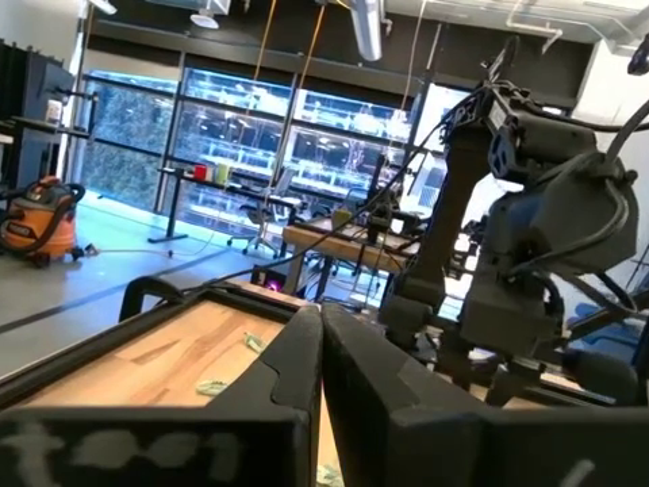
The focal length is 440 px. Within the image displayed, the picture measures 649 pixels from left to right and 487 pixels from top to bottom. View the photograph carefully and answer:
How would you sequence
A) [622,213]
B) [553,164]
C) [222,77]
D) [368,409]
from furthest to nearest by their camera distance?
1. [222,77]
2. [553,164]
3. [622,213]
4. [368,409]

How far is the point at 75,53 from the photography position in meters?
4.338

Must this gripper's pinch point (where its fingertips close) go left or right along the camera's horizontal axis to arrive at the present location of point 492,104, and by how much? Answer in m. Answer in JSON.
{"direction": "right", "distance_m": 0.201}

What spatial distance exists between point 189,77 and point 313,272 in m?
3.107

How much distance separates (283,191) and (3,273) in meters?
2.457

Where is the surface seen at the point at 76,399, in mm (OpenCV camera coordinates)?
(-247, 156, 411)

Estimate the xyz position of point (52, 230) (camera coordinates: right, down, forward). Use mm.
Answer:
(-1891, -90, 2863)

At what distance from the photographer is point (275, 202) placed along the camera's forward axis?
13.511ft

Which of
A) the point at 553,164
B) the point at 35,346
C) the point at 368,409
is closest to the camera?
the point at 368,409

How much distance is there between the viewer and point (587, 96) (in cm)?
390.6

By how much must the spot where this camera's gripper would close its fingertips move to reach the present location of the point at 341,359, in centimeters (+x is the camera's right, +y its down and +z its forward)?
(0.3, 0.2, -2.7)

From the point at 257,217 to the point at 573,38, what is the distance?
3162 mm

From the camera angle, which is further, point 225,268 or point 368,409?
point 225,268

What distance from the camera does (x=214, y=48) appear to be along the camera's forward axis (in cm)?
443.8

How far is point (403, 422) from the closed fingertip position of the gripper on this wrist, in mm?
54

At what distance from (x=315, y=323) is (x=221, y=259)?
404.8 cm

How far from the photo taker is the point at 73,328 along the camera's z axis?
2.142m

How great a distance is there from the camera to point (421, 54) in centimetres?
417.2

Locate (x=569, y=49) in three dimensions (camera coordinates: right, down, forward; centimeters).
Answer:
(212.2, -169.0, 400.9)

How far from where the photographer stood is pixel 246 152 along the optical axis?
4476mm

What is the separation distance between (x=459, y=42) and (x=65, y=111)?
3.589m

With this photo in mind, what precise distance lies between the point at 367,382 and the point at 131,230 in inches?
183.94

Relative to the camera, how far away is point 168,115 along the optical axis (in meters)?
4.541

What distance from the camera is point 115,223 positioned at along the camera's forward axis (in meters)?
4.489

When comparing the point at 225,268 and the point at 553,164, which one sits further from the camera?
the point at 225,268

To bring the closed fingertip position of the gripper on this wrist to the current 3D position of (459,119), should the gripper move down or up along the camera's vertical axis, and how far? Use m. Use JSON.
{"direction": "up", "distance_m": 0.189}

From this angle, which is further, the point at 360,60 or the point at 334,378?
the point at 360,60
